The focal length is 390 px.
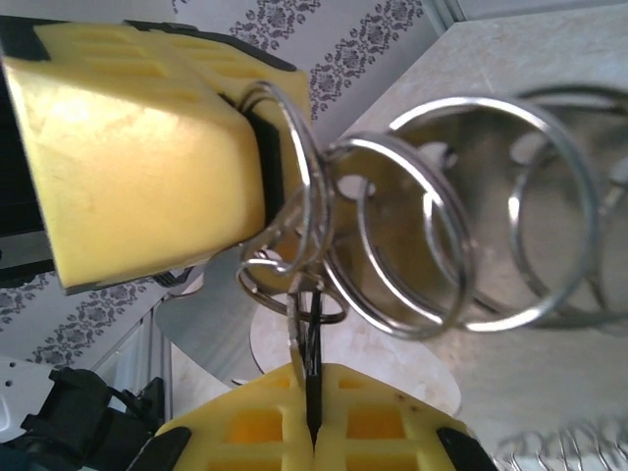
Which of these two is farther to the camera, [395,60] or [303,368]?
[395,60]

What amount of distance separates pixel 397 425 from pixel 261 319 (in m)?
0.43

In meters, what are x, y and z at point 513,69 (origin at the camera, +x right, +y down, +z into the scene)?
(0.245, -0.210, 0.470)

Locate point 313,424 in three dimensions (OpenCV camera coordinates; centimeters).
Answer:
(0.0, 3.2, 6.6)

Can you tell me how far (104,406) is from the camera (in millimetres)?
426

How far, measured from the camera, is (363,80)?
2.303ft

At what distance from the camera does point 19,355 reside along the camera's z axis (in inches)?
26.97

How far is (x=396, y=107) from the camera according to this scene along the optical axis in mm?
605

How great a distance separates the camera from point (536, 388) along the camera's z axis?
0.24 m

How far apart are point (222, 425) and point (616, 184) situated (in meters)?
0.34

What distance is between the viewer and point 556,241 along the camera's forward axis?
29.6 centimetres

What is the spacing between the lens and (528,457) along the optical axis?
225mm

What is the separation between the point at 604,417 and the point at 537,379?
0.04 metres

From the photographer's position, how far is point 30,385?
0.38 m

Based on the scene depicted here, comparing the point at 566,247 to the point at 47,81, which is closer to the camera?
the point at 47,81
